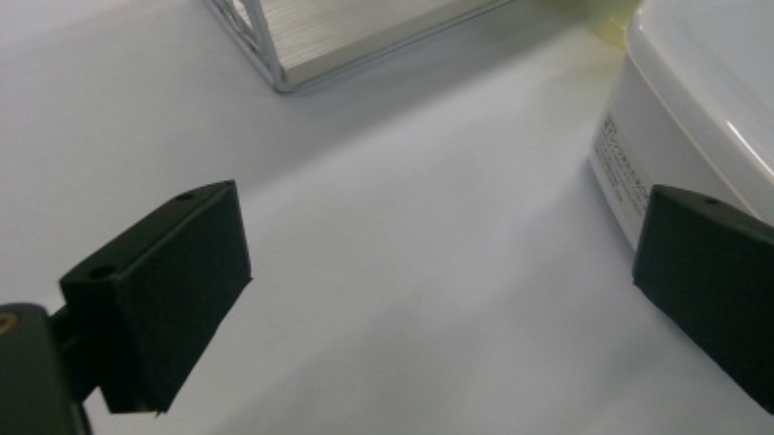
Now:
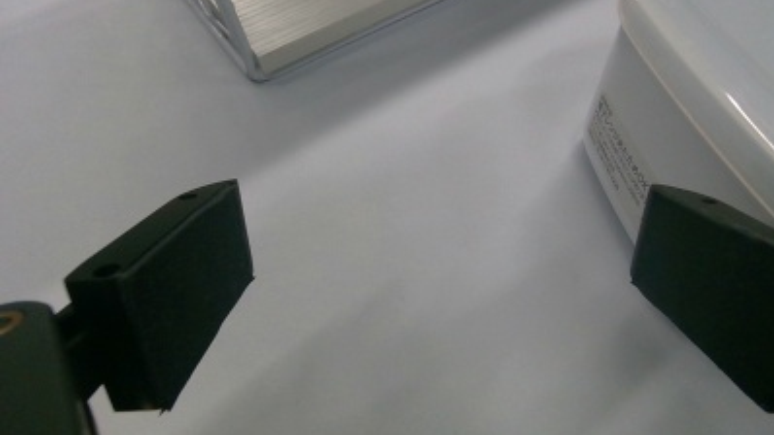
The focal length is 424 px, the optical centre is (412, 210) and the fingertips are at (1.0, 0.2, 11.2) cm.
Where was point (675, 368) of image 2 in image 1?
[670, 367]
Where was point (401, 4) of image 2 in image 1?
[420, 26]
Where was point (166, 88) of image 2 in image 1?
[194, 96]
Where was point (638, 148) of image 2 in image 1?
[641, 163]
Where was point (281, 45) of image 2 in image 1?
[307, 60]
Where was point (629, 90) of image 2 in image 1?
[633, 110]
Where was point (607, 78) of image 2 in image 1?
[613, 99]
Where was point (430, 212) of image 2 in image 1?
[440, 221]
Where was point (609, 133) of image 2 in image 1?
[614, 149]
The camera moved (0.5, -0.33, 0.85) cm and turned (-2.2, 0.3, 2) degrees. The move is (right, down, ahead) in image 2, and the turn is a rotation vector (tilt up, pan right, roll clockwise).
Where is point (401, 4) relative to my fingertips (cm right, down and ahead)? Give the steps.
Match in image 1: (420, 26)
Lens distortion: small
Corrected for the turn = (420, 26) rotated by (2.2, -0.3, -2) degrees = (411, 6)
Shift in x = 411 - 401 = 10 px
Pixels from centre = 411 - 412 = -1 px
Depth = (focal length * move right - pixels from centre * move ahead) / shift = (424 * 0.5 - (-1) * 0.85) / 10 = (212 - (-0.85)) / 10 = 212.85 / 10 = 21.3 cm
Right of the camera = (x - centre x) * depth / focal length = (401 - 412) * 21.3 / 424 = -0.6 cm
Down from the camera = (y - centre y) * depth / focal length = (4 - 210) * 21.3 / 424 = -10.3 cm
Offset = (right, down, depth) - fingertips = (-0.6, -10.3, 21.3) - (1.0, 0.2, 11.2) = (-1.6, -10.5, 10.1) cm
If I closed now, would that point be between the fingertips? no
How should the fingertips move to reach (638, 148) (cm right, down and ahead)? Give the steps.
Match in image 1: (641, 163)
Lens distortion: small
Corrected for the turn = (641, 163) rotated by (2.2, -0.3, -2) degrees = (637, 139)
Shift in y = 139 - 148 = -9 px, too small to triangulate
Estimated depth ≈ 12.3 cm
Right of the camera = (x - centre x) * depth / focal length = (638 - 412) * 12.3 / 424 = 6.6 cm
Down from the camera = (y - centre y) * depth / focal length = (148 - 210) * 12.3 / 424 = -1.8 cm
Offset = (right, down, depth) - fingertips = (6.6, -1.8, 12.3) - (1.0, 0.2, 11.2) = (5.6, -2.0, 1.1) cm
If I closed now, would that point be between the fingertips? no
